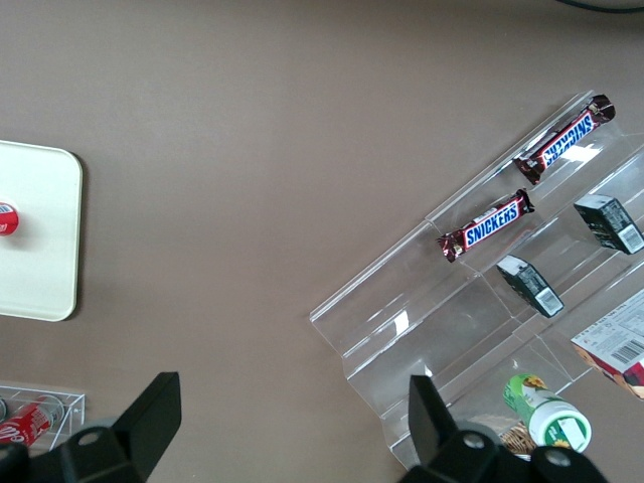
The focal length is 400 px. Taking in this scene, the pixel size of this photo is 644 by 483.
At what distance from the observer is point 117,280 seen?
61.1cm

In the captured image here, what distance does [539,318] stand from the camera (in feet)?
1.907

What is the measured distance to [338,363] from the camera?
62.4cm

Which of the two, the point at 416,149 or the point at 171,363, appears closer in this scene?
the point at 416,149

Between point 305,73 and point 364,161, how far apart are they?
0.149 m

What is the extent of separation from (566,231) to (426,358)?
280 millimetres

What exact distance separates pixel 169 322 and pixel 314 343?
8.90 inches

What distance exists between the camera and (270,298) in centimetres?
61.2

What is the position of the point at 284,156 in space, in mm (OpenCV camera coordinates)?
(-64, -120, 584)

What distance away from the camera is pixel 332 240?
0.602 meters

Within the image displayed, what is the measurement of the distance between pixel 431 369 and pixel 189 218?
0.434 meters

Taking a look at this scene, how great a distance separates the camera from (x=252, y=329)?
24.38 inches

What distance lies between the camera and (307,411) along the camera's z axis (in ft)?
2.086

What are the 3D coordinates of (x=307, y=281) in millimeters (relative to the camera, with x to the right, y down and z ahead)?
(-32, 65, 609)

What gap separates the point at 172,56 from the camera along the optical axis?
56.6cm

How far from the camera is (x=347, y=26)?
55.8cm

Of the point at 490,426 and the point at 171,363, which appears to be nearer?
the point at 490,426

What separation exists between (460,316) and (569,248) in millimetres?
187

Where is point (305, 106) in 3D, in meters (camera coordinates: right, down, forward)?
(-0.033, -0.190, 0.574)

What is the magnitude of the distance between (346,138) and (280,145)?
97mm

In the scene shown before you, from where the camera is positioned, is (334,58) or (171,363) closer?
(334,58)
